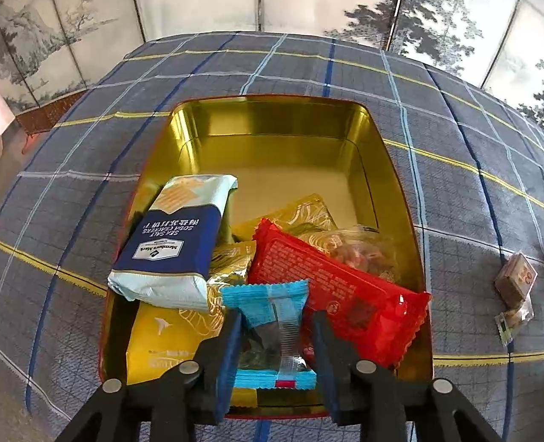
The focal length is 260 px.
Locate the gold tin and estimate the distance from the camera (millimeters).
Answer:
(271,132), 250 millimeters

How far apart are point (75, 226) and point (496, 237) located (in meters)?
0.421

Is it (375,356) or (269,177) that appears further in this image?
(269,177)

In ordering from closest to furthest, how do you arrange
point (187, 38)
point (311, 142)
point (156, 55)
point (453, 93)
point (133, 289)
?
point (133, 289) < point (311, 142) < point (453, 93) < point (156, 55) < point (187, 38)

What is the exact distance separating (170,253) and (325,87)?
0.993 ft

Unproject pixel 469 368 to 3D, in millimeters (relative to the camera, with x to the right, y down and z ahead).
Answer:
(151, 107, 133)

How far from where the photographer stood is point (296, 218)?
0.190 m

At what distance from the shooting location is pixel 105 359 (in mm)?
103

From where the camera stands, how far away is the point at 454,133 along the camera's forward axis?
285mm

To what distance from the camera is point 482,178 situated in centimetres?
24.1

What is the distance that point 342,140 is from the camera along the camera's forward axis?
24.8cm

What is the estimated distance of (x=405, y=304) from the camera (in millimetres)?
102

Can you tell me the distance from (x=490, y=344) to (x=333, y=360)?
0.181 m

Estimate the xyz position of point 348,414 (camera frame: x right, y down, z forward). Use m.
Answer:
(0.021, 0.053, 0.055)

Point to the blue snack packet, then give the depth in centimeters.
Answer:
(269, 332), 11.1 centimeters

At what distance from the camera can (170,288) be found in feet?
0.391

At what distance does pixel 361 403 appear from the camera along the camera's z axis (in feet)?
0.187

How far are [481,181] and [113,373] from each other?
387 mm

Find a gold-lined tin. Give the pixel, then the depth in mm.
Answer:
(365, 132), 216 mm

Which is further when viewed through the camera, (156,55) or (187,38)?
(187,38)
